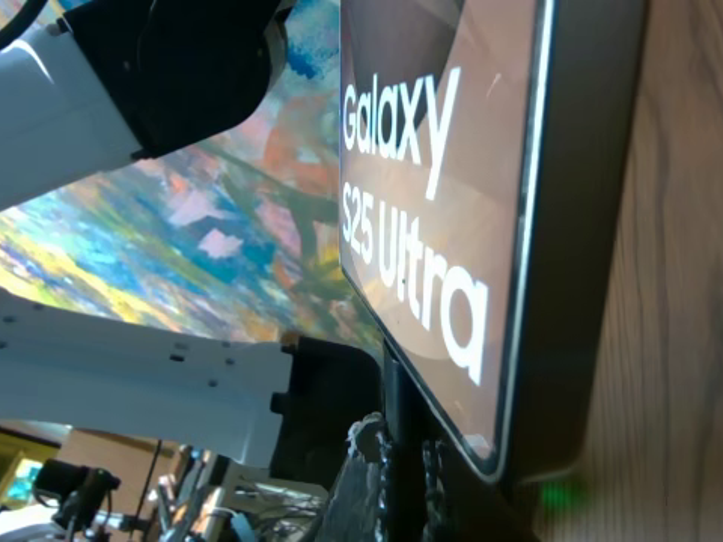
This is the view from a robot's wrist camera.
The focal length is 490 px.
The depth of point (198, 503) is 133.8 centimeters.
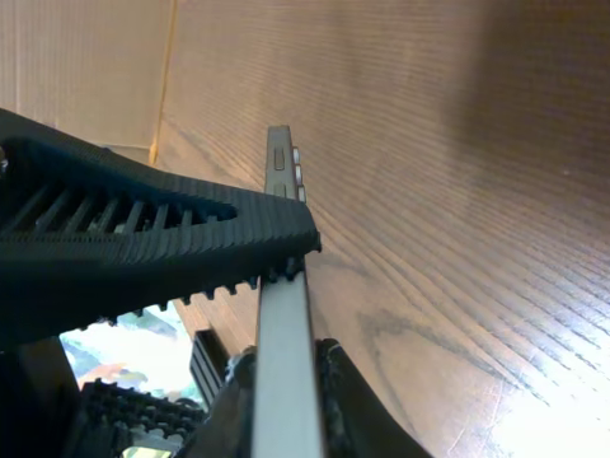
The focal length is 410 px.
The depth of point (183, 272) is 6.3 centimeters.
